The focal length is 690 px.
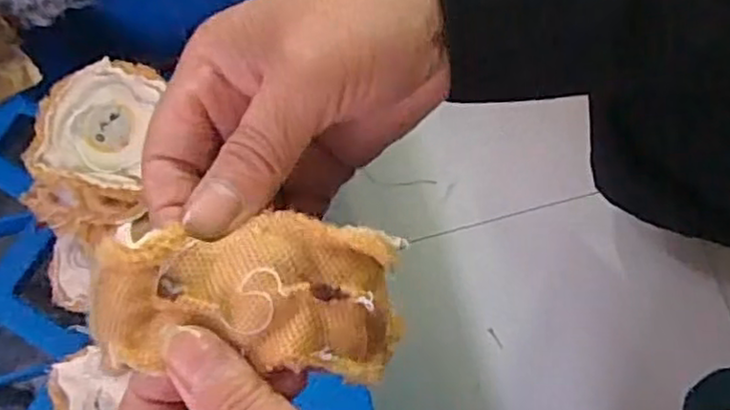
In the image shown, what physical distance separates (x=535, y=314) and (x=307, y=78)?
49.9 cm

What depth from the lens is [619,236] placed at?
0.634m

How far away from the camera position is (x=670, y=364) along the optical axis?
24.31 inches

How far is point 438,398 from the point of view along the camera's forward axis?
62.3cm

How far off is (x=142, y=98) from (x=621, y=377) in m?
0.474

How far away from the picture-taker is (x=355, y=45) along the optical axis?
19.7 cm

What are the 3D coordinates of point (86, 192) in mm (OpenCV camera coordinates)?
(-176, -8, 434)

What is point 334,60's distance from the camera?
195mm

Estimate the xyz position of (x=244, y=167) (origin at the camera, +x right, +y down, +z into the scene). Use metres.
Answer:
(-0.035, -0.011, 0.199)

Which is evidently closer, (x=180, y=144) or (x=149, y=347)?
(x=149, y=347)

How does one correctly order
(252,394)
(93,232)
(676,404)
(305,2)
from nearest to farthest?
1. (252,394)
2. (305,2)
3. (93,232)
4. (676,404)

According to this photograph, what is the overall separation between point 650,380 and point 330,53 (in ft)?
1.772

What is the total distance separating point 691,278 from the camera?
0.620 metres

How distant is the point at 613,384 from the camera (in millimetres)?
622

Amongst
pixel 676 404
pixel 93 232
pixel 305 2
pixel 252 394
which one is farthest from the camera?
pixel 676 404

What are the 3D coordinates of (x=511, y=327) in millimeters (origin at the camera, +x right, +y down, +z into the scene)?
(137, 115, 640)

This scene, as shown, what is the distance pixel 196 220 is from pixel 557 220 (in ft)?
1.657

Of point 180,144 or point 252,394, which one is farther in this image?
point 180,144

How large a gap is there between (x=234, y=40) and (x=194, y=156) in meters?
0.038

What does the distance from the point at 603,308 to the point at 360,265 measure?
501mm

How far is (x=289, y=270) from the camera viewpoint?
0.188m

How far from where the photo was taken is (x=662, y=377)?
2.016 ft

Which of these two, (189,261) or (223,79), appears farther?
(223,79)
